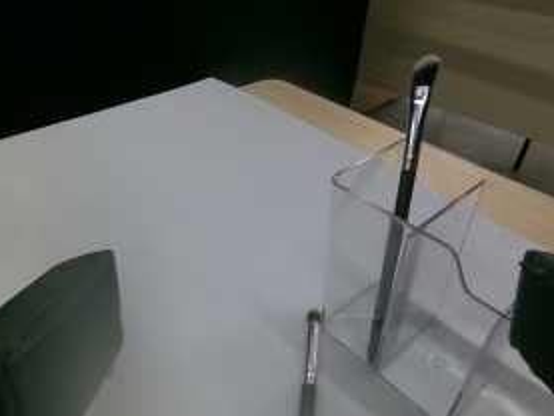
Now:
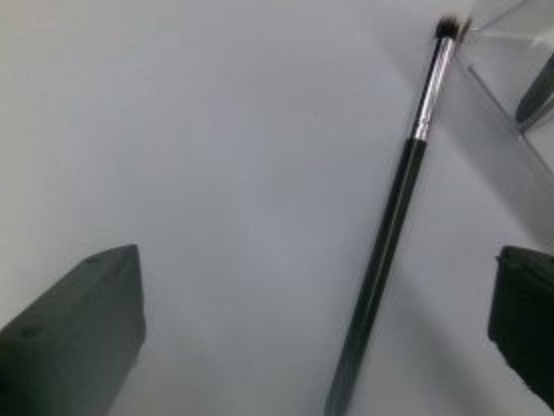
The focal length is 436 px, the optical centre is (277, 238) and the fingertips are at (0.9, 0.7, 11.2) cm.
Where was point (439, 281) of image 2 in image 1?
out of view
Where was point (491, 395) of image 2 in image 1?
out of view
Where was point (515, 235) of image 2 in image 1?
out of view
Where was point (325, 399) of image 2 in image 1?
out of view
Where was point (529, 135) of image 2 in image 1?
[381, 372]
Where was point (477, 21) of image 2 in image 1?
[328, 310]
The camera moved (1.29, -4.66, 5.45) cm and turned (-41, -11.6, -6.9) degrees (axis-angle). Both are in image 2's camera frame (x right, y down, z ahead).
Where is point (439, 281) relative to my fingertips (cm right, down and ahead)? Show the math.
In image 1: out of view, so can't triangulate
Depth by eye ~ 15.0 cm
Right of the camera = (x - centre x) * depth / focal length = (439 - 277) * 15.0 / 436 = 5.6 cm
Down from the camera = (y - centre y) * depth / focal length = (281 - 238) * 15.0 / 436 = 1.5 cm
From the fingertips = (right, down, depth) - fingertips = (5.6, 1.5, 15.0) - (0.9, 0.7, 11.2) = (4.7, 0.8, 3.8) cm
Between the fingers? no
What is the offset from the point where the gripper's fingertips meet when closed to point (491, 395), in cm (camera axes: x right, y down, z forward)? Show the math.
In image 1: out of view, so can't triangulate
Depth by eye ~ 14.2 cm
Right of the camera = (x - centre x) * depth / focal length = (491 - 277) * 14.2 / 436 = 7.0 cm
Down from the camera = (y - centre y) * depth / focal length = (395 - 238) * 14.2 / 436 = 5.1 cm
From the fingertips = (right, down, depth) - fingertips = (7.0, 5.1, 14.2) - (0.9, 0.7, 11.2) = (6.1, 4.4, 3.0) cm
Between the fingers? no
